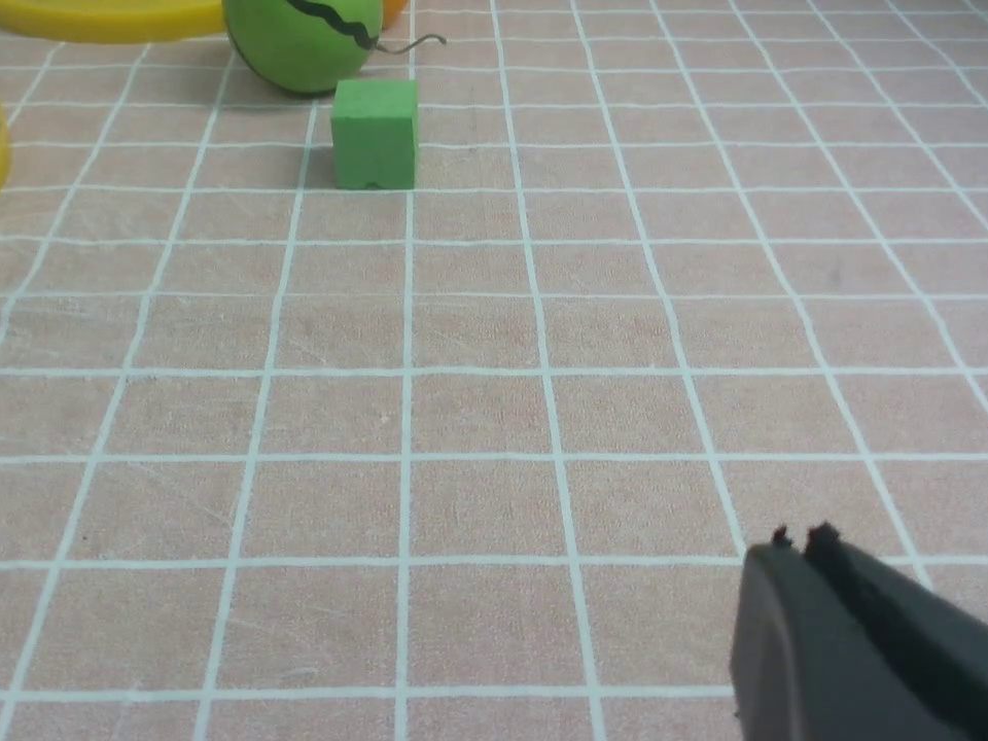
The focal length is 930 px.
(1) How far away does the green ball sit from the point where this was shot?
Solution: 42.9 centimeters
(2) Please estimate how far the green cube at (x=376, y=104) lies from the green ball at (x=303, y=39).
Solution: 6.7 centimeters
(3) teleop here, will the green cube fit between the pads at 7.8 centimeters open? (yes/no)
Solution: yes
